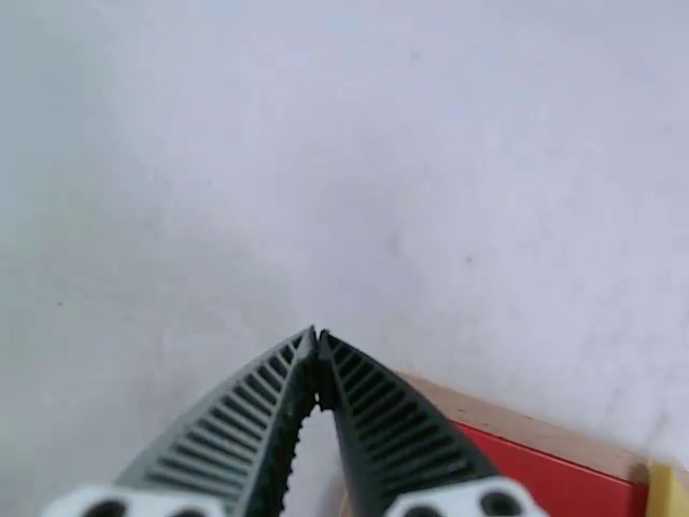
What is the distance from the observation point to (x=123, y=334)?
6.46 inches

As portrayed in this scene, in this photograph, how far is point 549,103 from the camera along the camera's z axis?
19.6cm

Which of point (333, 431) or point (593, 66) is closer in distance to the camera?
point (333, 431)

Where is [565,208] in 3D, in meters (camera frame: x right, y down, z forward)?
(0.085, -0.020, 0.188)

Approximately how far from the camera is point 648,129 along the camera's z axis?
19.8 centimetres

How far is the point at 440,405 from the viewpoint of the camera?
0.165 m

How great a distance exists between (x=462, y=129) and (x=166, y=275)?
12.3 cm

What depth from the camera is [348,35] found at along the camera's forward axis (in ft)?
0.635

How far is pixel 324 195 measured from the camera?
18.0 centimetres

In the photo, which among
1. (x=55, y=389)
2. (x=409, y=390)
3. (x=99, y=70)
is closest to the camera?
(x=409, y=390)

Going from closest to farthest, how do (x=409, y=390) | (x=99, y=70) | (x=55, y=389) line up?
(x=409, y=390)
(x=55, y=389)
(x=99, y=70)

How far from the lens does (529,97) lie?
19.6 cm

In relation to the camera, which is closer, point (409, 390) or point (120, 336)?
point (409, 390)

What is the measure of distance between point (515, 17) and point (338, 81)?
3.16 inches

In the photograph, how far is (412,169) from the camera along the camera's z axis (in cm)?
18.5

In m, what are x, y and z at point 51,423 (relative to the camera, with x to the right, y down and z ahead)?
(-0.094, 0.053, 0.157)

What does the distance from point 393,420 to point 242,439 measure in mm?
28

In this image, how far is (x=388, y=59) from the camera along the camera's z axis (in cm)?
19.3

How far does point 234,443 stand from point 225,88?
13.9 cm

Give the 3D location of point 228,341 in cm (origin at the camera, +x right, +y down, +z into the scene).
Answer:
(-4.0, 2.8, 16.7)

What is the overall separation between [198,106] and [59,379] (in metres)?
0.106

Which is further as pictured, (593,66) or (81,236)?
(593,66)

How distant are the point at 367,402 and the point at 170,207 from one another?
11.1 cm
